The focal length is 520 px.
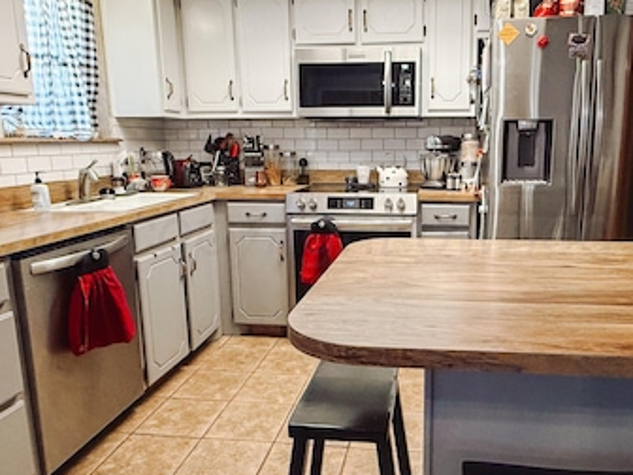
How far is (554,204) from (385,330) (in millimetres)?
2068

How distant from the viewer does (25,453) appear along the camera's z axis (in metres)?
1.89

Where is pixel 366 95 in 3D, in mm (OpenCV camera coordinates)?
(333, -887, 3223)

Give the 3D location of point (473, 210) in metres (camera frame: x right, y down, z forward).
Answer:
(0.94, -0.16, 2.97)

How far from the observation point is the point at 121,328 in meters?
2.13

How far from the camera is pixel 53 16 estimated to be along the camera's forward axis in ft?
9.90

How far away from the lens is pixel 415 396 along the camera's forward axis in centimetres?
251

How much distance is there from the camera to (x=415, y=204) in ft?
9.74

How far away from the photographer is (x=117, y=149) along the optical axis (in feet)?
11.2

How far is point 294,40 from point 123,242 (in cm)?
174

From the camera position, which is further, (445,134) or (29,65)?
(445,134)

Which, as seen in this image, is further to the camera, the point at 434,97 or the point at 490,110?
the point at 434,97

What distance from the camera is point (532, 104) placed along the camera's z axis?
8.20 ft

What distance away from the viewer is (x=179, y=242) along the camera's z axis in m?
2.88

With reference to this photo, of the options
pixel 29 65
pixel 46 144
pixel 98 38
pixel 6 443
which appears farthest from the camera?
pixel 98 38

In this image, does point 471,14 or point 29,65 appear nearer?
point 29,65

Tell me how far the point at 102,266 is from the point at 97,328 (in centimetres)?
24

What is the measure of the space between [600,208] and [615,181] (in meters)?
0.15

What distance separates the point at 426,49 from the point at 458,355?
9.17 ft

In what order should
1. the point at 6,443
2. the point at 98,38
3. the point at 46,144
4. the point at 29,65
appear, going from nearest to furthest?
the point at 6,443 < the point at 29,65 < the point at 46,144 < the point at 98,38

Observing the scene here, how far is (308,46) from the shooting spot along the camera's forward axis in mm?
3296

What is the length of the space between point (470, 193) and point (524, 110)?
0.64 meters

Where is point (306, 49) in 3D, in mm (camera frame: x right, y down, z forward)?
(-40, -1168, 3272)
